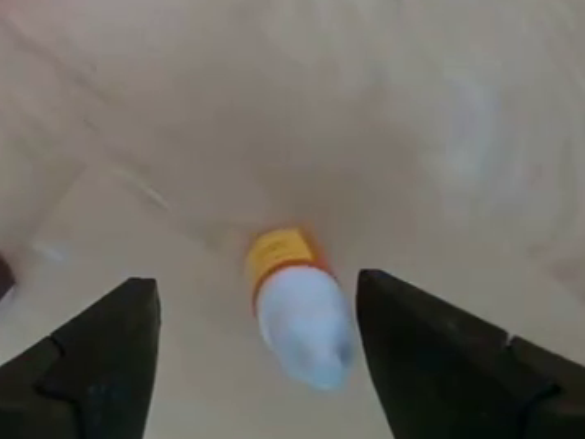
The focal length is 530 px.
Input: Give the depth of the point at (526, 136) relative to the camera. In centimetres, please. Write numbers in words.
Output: thirteen centimetres
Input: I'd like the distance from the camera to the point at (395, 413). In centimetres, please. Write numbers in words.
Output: nine centimetres
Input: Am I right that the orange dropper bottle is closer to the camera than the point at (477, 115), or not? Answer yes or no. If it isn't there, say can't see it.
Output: yes
